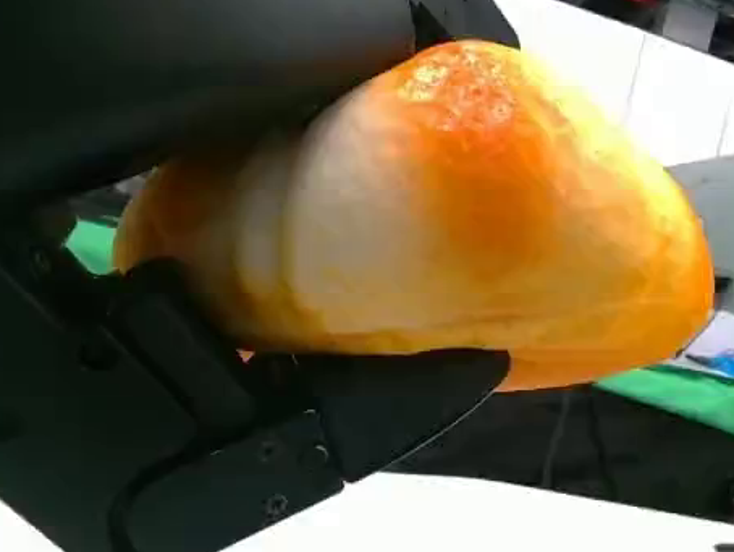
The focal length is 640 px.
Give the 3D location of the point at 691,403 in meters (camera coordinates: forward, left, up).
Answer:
(0.757, -0.398, -0.158)

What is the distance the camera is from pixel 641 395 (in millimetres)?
761

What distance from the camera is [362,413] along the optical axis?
4.01 inches

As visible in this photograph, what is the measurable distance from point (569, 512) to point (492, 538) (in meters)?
0.10

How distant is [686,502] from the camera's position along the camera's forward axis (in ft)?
2.47

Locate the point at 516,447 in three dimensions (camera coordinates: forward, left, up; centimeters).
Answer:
(76.1, -17.9, -20.6)

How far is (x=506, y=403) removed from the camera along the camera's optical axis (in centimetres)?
76.4

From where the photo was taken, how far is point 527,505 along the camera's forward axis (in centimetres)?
50.0

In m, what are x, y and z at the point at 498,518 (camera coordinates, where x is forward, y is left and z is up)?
(0.467, -0.097, -0.178)

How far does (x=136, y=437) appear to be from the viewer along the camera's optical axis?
0.10 m

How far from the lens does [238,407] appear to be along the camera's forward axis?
0.10 meters

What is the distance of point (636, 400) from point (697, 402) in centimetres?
7.6

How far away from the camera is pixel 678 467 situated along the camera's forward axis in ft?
2.48

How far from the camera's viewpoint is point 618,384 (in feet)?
2.50
